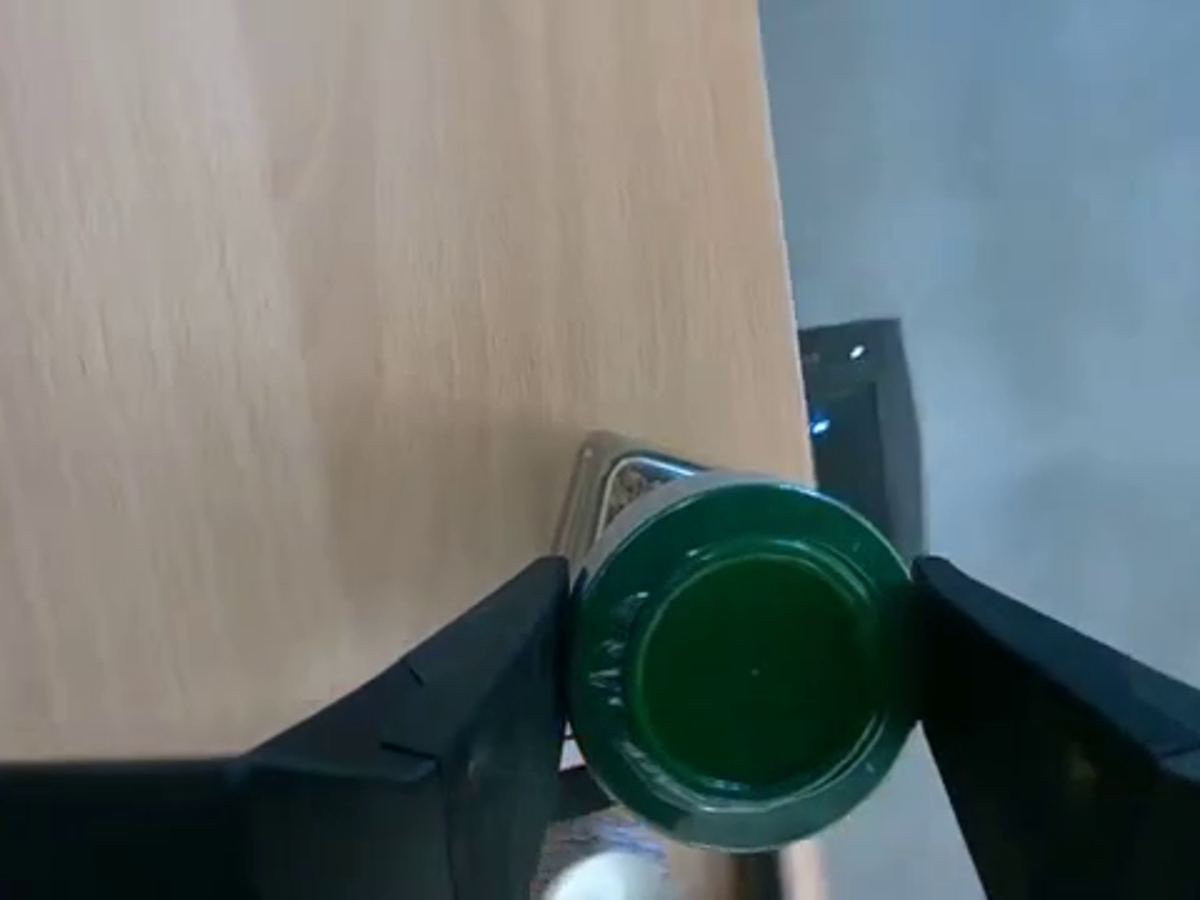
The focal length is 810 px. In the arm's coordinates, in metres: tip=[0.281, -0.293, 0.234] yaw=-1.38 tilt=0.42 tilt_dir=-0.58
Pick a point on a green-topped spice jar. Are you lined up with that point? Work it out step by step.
Green-topped spice jar: pixel (741, 656)
Going straight down, the gripper lands at: (741, 590)
Gap right in the image ≈ -0.006 m
Gap up in the image ≈ -0.004 m
Image right, in the arm's axes = (cos(yaw), sin(yaw)) = (cos(-1.38), sin(-1.38)) = (0.190, -0.982)
Image up, in the arm's axes = (-sin(yaw), cos(yaw)) = (0.982, 0.190)
Move = gap right × image right + gap up × image up = -0.006 × (0.190, -0.982) + (-0.004) × (0.982, 0.190) = (-0.005, 0.005) m
New position = tip + move = (0.281, -0.293) + (-0.005, 0.005) = (0.276, -0.288) m
Distance to move = √((-0.005)² + 0.005²) = 0.007 m
Lined up (within 0.02 m)? 0.007 < 0.02, so yes
